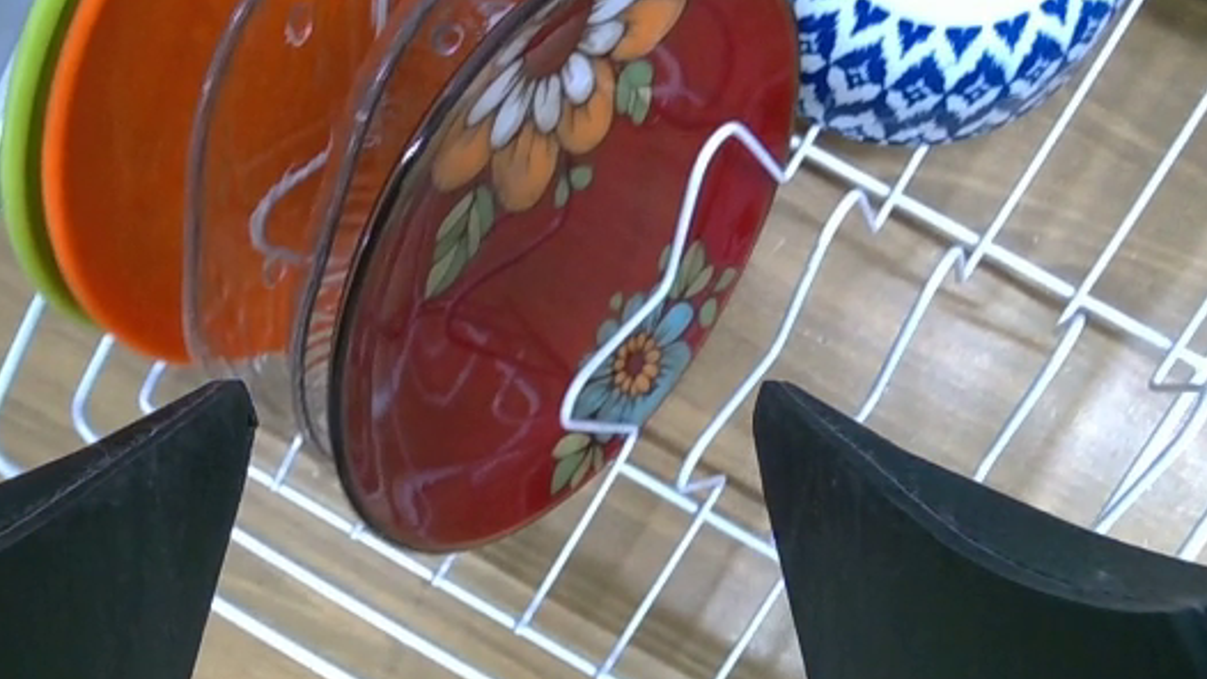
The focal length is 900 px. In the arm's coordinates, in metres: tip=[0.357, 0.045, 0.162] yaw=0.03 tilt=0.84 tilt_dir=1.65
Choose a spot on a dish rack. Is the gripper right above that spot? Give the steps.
Dish rack: at (900, 352)
Spot straight below the gripper: (528, 361)
Error right in the image ~ 0.114 m
Error up in the image ~ -0.005 m
Image right, in the arm's axes = (cos(yaw), sin(yaw)) = (cos(0.03), sin(0.03)) = (1.000, 0.030)
Image up, in the arm's axes = (-sin(yaw), cos(yaw)) = (-0.030, 1.000)
Move = error right * image right + error up * image up = 0.114 * (1.000, 0.030) + (-0.005) * (-0.030, 1.000) = (0.114, -0.002) m
New position = tip + move = (0.357, 0.045) + (0.114, -0.002) = (0.471, 0.043) m
Distance to move = sqrt(0.114**2 + (-0.002)**2) = 0.114 m
Lined up (within 0.02 m)? 0.114 >= 0.02, so no
